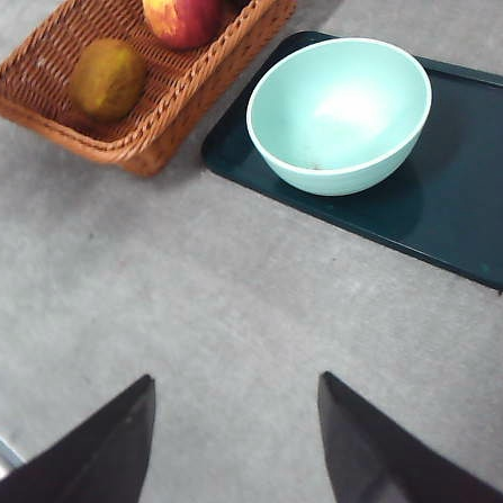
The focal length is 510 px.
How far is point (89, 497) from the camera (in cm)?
8.2
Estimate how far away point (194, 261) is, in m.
0.38
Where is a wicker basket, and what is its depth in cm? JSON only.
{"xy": [135, 135], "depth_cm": 36.6}
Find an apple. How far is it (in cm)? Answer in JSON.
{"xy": [183, 17], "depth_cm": 43.2}
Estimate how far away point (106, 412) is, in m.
0.10
